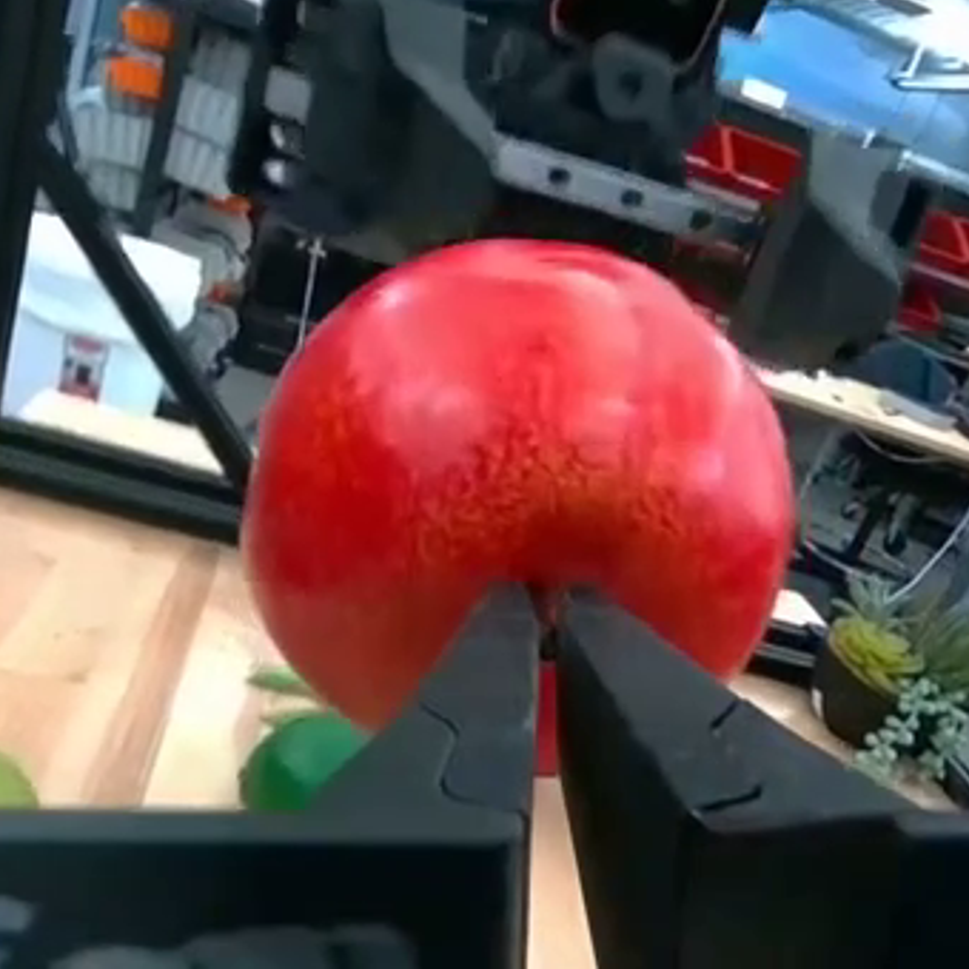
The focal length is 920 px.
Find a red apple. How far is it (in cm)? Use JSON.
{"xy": [520, 431], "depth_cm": 11.0}
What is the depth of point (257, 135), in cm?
23.0
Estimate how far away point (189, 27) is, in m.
2.191
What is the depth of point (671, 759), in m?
0.064
